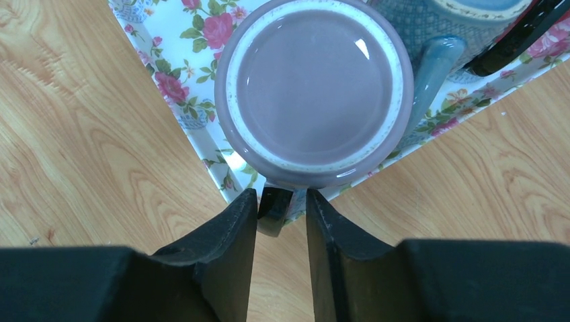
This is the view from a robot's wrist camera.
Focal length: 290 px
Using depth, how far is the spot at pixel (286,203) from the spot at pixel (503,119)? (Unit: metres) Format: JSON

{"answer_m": 0.166}

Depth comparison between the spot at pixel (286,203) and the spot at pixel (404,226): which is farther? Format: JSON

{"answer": "spot at pixel (404,226)"}

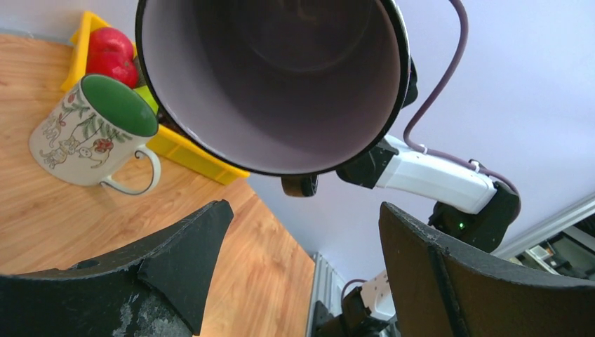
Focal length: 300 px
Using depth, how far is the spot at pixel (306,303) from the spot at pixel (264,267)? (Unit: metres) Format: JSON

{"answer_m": 0.138}

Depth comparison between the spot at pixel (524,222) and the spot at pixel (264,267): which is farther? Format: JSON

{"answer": "spot at pixel (524,222)"}

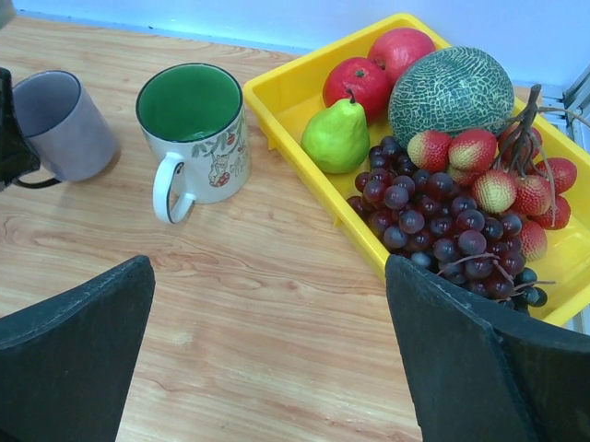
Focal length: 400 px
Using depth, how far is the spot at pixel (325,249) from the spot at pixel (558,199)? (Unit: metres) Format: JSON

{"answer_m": 0.226}

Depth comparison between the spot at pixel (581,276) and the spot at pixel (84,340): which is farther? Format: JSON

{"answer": "spot at pixel (581,276)"}

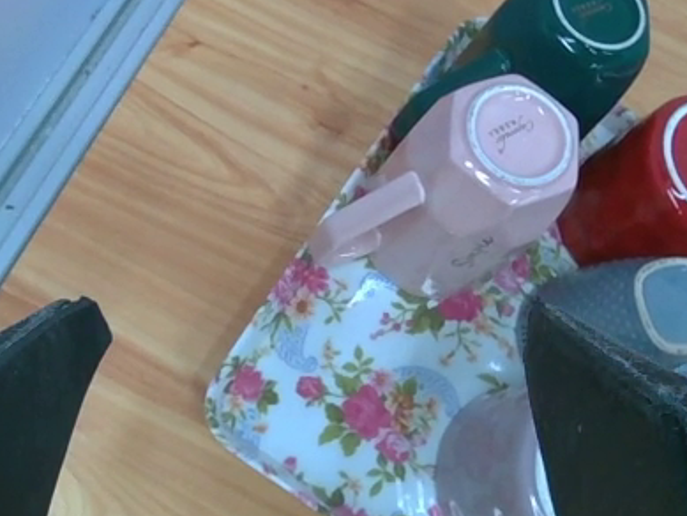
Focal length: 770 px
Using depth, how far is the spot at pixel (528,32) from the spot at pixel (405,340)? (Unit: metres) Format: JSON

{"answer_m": 0.163}

